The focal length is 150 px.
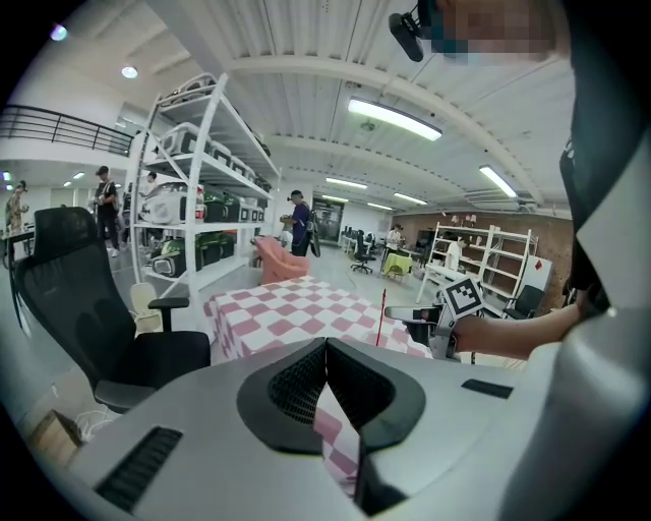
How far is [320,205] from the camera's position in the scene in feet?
17.301

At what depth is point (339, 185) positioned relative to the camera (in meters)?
5.022

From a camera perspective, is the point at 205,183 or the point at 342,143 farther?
the point at 342,143

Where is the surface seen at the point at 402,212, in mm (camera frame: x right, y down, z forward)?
(2814, -1766, 5012)

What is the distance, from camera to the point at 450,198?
141.55 inches

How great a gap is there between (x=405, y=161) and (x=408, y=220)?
266.1 cm

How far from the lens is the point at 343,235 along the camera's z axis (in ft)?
17.488

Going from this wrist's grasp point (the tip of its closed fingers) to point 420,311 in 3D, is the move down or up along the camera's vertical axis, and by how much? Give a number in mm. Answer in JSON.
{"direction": "down", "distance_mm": 46}

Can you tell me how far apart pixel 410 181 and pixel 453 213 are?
75.58 inches

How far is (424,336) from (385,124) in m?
2.882

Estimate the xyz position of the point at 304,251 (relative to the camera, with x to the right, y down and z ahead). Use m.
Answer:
(-0.352, -0.174, 2.791)

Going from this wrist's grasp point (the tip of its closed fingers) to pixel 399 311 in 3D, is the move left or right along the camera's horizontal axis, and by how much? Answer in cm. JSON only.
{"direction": "right", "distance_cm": 14.8}

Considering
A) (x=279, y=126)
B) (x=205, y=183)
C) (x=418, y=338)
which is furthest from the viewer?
(x=279, y=126)

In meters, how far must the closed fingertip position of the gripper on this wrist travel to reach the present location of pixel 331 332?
0.436

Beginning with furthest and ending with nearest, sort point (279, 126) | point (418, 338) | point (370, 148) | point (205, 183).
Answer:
1. point (370, 148)
2. point (279, 126)
3. point (205, 183)
4. point (418, 338)

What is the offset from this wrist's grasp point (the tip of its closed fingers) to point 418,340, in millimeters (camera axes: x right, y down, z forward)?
(209, 129, 187)

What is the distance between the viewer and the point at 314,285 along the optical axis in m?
0.888

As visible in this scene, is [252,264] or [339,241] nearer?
[252,264]

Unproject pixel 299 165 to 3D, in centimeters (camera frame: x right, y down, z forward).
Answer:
(-73.9, -293.7, 421.0)

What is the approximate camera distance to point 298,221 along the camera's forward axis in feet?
8.448

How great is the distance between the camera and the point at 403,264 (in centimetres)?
394.9

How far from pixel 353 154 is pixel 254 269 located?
315.4 centimetres

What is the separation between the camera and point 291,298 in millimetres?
687

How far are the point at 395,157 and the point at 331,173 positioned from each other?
226.4cm

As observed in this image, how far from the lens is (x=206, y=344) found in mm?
634

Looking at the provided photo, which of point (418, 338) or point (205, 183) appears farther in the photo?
point (205, 183)

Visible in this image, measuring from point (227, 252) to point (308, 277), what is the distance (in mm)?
1062
